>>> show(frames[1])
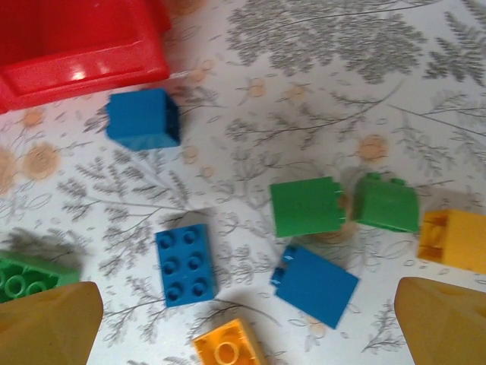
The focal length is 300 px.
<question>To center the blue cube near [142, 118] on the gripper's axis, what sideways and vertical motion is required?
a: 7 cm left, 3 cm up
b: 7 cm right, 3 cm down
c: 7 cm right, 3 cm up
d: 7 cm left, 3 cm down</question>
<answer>a</answer>
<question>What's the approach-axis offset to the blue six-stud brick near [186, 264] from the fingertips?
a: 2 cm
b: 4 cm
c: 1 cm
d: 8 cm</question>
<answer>d</answer>
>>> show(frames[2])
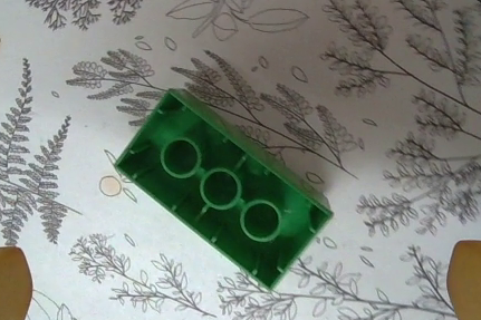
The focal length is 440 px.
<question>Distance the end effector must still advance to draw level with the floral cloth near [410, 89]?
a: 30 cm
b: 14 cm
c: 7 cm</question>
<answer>c</answer>
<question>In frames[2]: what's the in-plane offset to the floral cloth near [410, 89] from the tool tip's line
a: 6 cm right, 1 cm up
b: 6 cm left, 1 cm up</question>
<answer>a</answer>
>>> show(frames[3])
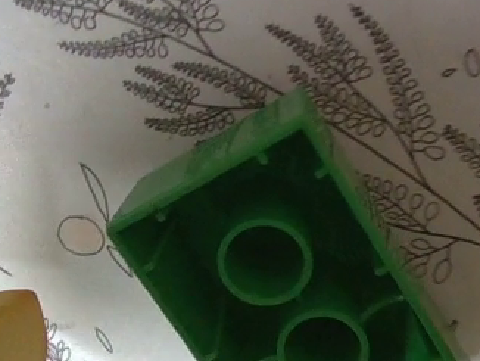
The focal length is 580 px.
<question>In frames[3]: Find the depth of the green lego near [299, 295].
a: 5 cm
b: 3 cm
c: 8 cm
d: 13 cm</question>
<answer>c</answer>
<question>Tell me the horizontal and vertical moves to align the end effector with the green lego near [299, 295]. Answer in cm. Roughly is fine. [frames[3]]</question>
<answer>0 cm right, 1 cm up</answer>
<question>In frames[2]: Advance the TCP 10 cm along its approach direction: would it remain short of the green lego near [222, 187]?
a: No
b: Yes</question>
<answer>a</answer>
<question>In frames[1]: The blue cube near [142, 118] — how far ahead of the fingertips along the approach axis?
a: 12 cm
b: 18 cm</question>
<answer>a</answer>
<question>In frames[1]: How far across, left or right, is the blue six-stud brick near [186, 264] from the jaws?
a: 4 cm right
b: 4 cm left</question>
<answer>b</answer>
